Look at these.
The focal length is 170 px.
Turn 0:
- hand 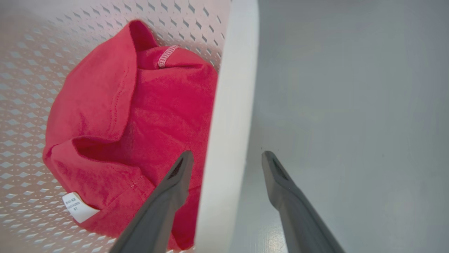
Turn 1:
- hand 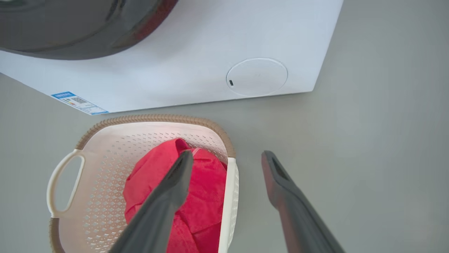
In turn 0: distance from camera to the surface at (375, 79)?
About 20.7 cm.

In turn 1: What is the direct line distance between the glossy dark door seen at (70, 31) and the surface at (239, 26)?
The distance is about 20.4 cm.

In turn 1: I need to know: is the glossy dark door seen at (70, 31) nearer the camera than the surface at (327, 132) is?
Yes.

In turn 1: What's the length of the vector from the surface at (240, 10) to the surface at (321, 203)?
Straight line: 31.7 cm.

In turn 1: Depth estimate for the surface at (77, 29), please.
Its depth is about 19.0 cm.

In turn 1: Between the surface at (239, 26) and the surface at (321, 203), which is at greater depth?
The surface at (321, 203) is more distant.

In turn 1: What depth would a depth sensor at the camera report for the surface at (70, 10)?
Roughly 17.2 cm.

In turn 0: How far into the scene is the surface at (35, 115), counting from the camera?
Roughly 19.7 cm.

